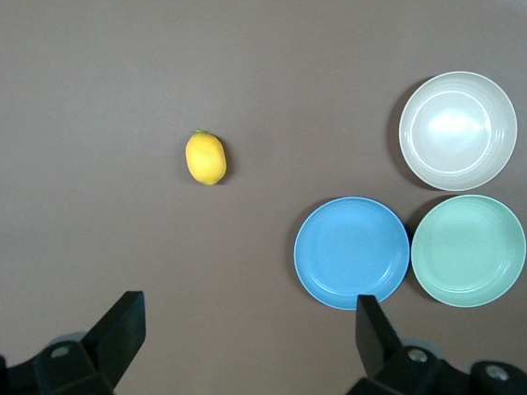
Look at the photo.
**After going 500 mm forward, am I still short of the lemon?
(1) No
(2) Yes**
1

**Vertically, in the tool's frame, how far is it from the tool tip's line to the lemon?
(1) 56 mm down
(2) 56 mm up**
2

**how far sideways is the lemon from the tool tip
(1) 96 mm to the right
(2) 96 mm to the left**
2

